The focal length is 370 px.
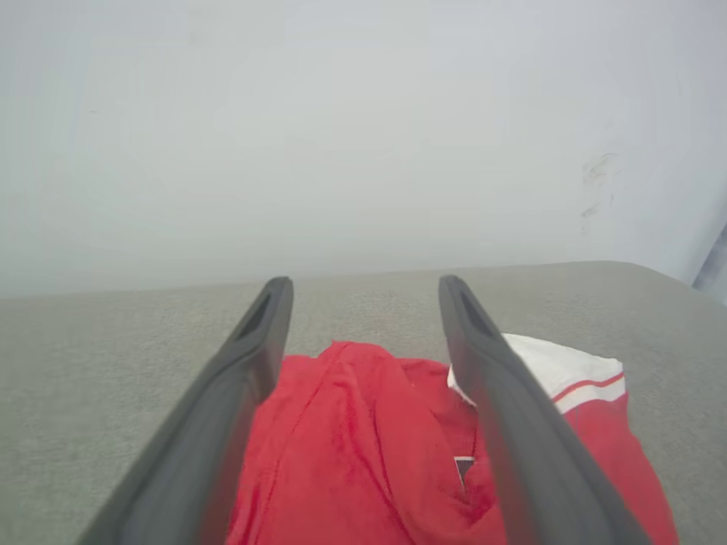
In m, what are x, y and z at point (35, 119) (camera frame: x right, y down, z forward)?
(-0.416, -0.194, 0.462)

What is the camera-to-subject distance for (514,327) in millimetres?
379

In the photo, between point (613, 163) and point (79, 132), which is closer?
point (79, 132)

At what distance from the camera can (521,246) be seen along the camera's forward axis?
769 mm

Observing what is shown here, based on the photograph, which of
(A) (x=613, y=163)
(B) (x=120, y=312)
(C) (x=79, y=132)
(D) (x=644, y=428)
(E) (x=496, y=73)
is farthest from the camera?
(A) (x=613, y=163)

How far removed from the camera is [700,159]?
0.791 metres

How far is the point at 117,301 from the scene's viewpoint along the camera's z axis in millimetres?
383

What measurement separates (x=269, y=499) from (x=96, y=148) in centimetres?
51.2

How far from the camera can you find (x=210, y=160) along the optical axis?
0.539 meters

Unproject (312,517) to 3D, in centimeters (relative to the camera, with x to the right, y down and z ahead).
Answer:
(-2.7, 13.1, 20.0)

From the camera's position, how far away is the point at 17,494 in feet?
0.668

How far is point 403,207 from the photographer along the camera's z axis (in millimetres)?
655

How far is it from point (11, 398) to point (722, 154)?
1.285 metres

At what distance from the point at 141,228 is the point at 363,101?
38.4cm

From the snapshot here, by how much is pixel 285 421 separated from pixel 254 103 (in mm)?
443

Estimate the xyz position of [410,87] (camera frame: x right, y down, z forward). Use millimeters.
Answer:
(71, -287, 558)

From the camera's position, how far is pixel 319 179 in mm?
592

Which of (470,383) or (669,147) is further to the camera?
(669,147)

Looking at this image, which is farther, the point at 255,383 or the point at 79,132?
the point at 79,132

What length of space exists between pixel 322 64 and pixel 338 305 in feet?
1.149

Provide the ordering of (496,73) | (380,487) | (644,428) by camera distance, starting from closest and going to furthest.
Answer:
(380,487) → (644,428) → (496,73)

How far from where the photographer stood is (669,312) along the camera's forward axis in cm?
45.0

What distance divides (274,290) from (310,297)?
12.46 inches
